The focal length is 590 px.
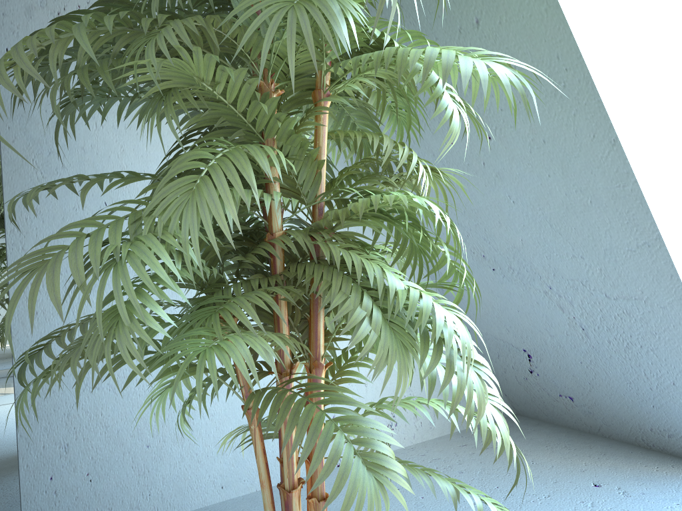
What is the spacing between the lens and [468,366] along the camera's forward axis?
0.83 meters

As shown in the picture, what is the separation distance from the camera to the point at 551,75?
63.2 inches

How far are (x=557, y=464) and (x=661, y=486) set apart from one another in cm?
37

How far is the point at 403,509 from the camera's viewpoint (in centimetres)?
201

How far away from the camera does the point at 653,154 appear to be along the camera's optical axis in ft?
5.55

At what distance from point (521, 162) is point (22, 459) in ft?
5.88

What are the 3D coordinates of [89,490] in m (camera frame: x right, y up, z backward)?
(-0.80, -0.75, -1.89)

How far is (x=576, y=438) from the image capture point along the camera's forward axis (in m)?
2.63

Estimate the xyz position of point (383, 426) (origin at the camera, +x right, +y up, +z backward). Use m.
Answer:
(0.07, -0.27, -0.93)

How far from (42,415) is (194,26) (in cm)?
149

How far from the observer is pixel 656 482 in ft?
7.00

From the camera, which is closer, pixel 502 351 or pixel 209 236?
pixel 209 236

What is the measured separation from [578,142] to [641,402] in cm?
118

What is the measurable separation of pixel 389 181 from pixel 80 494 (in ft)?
4.80

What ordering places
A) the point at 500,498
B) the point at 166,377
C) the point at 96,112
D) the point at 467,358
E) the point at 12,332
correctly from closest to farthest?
the point at 467,358 → the point at 166,377 → the point at 12,332 → the point at 96,112 → the point at 500,498

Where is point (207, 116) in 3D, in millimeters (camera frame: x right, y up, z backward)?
(-217, 227, -962)

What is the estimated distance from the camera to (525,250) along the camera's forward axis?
2.15 m

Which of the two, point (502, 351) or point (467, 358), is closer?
point (467, 358)

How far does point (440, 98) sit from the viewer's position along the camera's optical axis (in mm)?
1213

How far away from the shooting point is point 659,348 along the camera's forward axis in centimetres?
203

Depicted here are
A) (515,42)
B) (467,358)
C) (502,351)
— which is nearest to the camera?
(467,358)

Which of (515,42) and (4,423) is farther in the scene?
(4,423)

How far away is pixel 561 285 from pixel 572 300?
75mm
